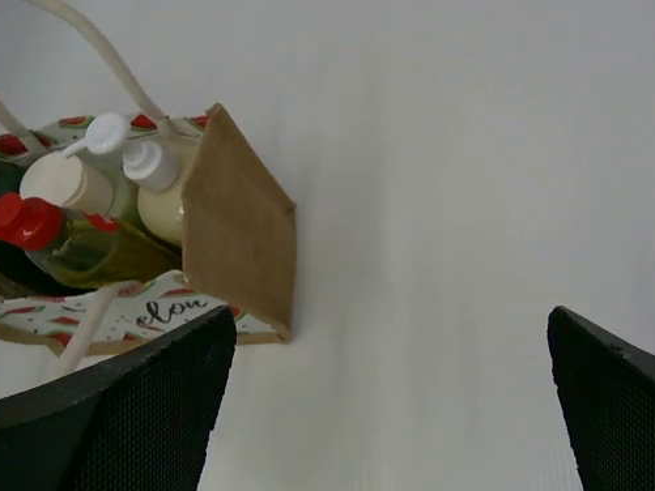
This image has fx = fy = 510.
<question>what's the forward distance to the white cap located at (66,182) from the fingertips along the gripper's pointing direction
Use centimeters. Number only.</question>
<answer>17.6</answer>
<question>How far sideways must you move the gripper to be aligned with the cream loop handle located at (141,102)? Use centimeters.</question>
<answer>left by 17.0</answer>
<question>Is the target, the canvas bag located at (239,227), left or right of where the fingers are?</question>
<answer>left</answer>
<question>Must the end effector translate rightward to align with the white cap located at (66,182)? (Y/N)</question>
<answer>N</answer>
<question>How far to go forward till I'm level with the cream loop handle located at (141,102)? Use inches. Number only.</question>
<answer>8.4</answer>
